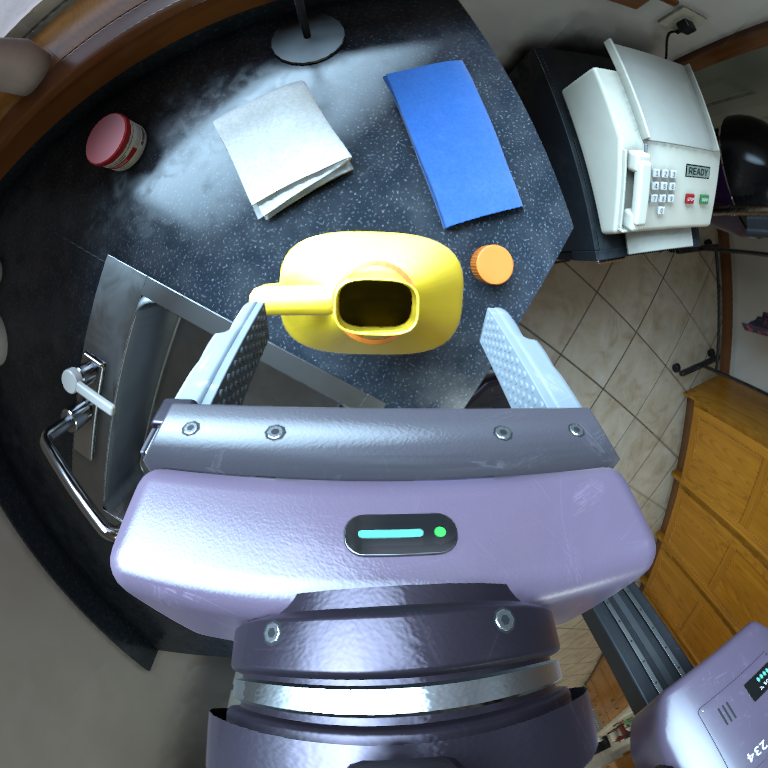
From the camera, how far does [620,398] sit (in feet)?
4.904

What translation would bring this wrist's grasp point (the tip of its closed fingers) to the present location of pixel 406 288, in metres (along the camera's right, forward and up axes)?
(0.030, 0.240, 0.084)

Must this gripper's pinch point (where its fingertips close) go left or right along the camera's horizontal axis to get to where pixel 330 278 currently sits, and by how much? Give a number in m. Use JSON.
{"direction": "left", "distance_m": 0.028}

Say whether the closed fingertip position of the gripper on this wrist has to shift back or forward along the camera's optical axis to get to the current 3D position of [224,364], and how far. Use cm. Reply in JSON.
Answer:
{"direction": "back", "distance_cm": 5.0}

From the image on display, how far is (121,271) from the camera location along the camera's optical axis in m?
0.362

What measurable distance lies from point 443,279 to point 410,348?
57 millimetres

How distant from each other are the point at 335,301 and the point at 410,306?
0.842 ft

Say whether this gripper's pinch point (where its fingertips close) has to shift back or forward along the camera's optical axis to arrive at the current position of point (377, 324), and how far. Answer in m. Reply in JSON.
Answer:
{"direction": "forward", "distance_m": 0.252}

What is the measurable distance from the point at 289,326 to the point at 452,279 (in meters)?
0.125

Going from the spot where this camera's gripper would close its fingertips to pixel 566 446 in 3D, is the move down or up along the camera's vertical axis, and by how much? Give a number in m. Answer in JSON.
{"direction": "down", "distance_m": 0.045}

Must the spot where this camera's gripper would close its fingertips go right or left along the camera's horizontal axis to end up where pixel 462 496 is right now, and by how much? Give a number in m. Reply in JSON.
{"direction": "right", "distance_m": 0.018}

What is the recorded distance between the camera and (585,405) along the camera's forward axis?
58.67 inches

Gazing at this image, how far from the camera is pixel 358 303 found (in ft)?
1.322

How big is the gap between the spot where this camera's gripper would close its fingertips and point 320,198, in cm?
28.4

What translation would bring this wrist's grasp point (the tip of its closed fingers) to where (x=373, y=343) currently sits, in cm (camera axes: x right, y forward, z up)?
(-0.3, 3.4, -0.7)

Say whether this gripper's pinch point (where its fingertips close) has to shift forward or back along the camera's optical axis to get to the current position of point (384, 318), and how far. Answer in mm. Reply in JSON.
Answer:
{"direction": "forward", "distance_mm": 250}

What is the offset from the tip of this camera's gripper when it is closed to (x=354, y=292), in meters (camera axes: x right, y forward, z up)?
(-0.032, 0.237, 0.078)

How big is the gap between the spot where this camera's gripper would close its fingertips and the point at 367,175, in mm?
291

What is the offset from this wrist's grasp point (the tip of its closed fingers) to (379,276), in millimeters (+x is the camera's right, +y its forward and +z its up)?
(1, 22, 29)

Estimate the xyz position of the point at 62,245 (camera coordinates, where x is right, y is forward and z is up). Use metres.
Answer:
(-0.496, 0.337, 0.214)
